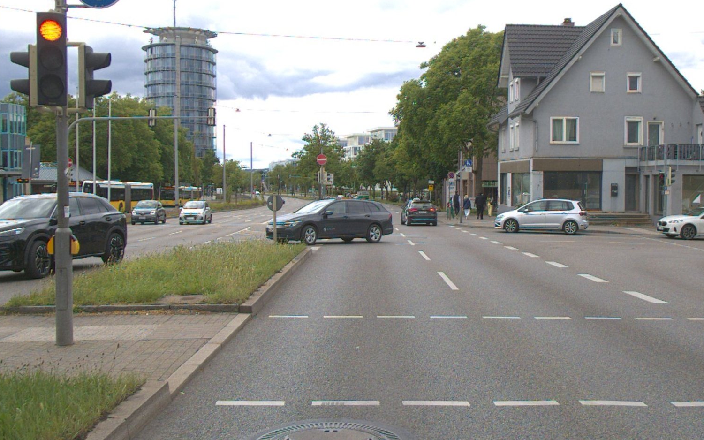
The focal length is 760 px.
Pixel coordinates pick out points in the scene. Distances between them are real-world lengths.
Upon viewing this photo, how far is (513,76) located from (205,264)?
35880 millimetres

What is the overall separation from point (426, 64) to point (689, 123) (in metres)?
26.4

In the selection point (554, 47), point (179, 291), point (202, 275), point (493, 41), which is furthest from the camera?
point (493, 41)

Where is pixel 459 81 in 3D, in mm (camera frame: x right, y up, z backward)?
(8562, 10514, -59632)

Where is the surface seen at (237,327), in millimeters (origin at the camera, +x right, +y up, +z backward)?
(-1299, -1165, -8711)

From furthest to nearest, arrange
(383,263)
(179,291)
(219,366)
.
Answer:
1. (383,263)
2. (179,291)
3. (219,366)

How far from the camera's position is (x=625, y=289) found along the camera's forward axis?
43.0 ft

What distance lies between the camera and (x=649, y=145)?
43.4m

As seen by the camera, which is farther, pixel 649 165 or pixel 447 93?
pixel 447 93

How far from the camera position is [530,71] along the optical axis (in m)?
45.9

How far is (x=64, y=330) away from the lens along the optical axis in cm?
880

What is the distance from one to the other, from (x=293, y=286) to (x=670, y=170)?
94.4 ft

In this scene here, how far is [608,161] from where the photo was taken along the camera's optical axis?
43.2 metres

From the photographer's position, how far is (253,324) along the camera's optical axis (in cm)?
926

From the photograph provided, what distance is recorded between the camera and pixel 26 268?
47.3 feet

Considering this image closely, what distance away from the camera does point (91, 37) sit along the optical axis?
7645mm

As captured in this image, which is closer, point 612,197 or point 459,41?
point 612,197

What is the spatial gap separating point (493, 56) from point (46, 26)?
5489 cm

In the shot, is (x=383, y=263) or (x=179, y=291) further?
(x=383, y=263)

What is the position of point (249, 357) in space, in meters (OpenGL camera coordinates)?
(-0.99, -1.27, -7.47)

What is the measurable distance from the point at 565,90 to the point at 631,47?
179 inches

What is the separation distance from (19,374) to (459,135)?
53880mm

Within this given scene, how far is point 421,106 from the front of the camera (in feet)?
211
